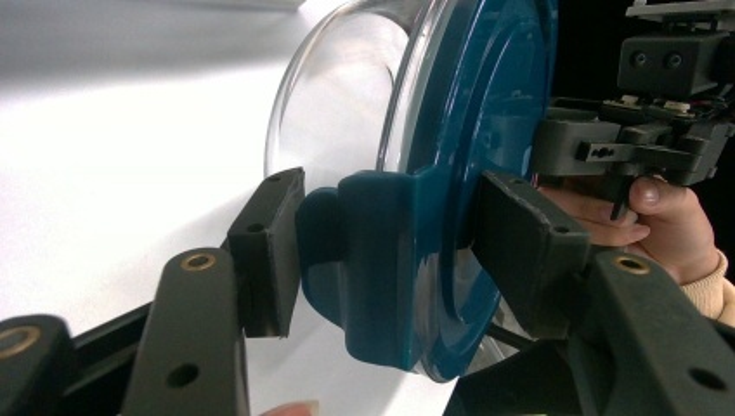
How far away does point (364, 276) sit from the point where this was shot? about 9.8 centimetres
Compute the depth of point (42, 158) in camera coordinates. about 14.2 centimetres
camera to point (387, 399) distance pls about 21.3 centimetres
